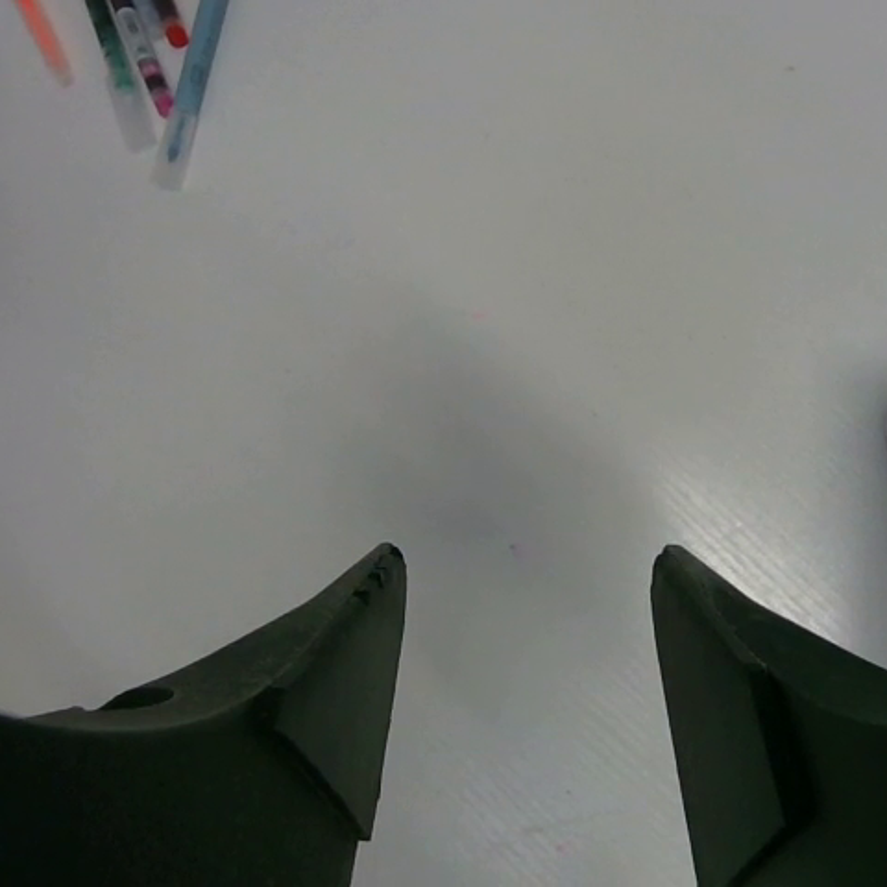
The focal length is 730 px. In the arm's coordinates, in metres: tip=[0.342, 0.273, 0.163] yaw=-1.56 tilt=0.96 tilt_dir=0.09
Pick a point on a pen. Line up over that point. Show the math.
Pen: at (172, 157)
Spot straight below the gripper: (576, 545)
Gap right in the image: about -0.196 m
Gap up in the image: about 0.191 m
Image right, in the arm's axes = (cos(yaw), sin(yaw)) = (cos(-1.56), sin(-1.56)) = (0.011, -1.000)
Image up, in the arm's axes = (-sin(yaw), cos(yaw)) = (1.000, 0.011)
Move = gap right * image right + gap up * image up = -0.196 * (0.011, -1.000) + 0.191 * (1.000, 0.011) = (0.189, 0.198) m
Target = tip + move = (0.342, 0.273) + (0.189, 0.198) = (0.531, 0.471) m
Distance to move = sqrt(0.189^2 + 0.198^2) = 0.274 m
Lined up before moving (within 0.02 m)? 0.274 >= 0.02, so no
